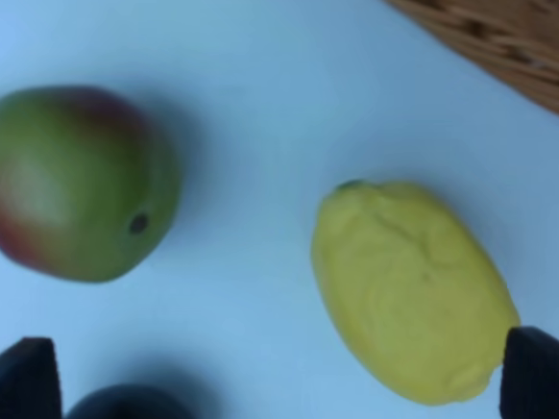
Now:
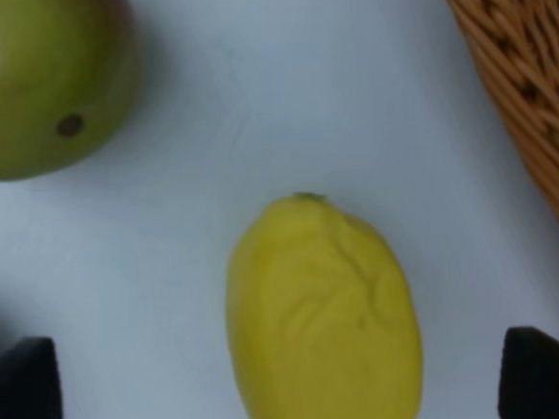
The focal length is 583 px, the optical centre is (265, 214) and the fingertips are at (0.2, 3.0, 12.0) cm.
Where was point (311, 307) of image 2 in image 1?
[378, 280]
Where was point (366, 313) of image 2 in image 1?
[426, 267]
